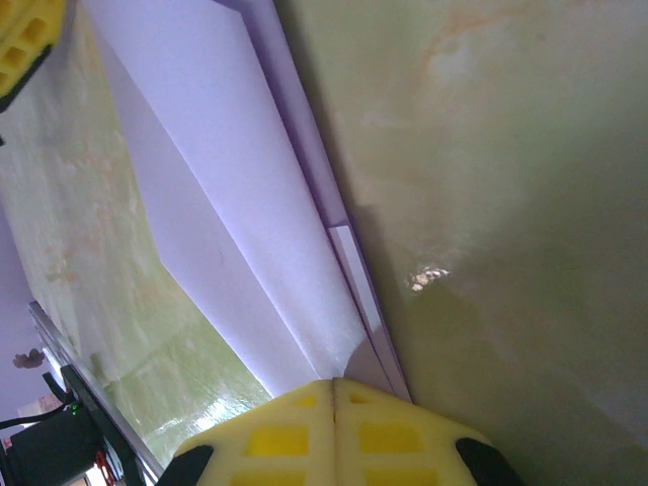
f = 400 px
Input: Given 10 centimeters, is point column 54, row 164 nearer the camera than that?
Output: nope
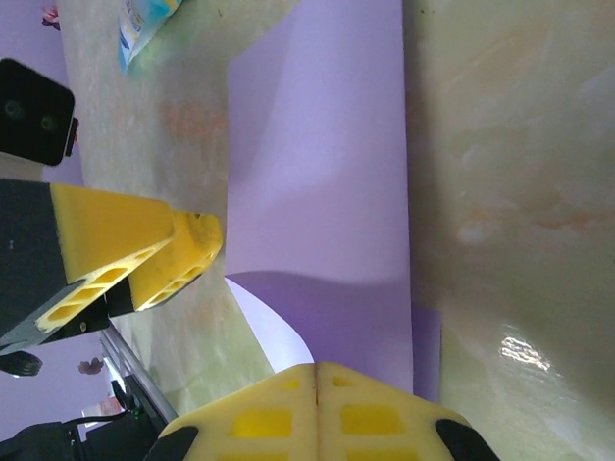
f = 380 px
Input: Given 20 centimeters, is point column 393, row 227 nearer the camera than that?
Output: yep
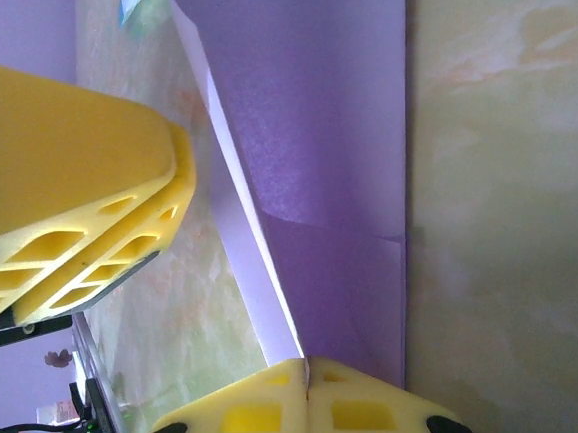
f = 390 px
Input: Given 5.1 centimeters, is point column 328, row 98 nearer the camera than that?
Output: nope
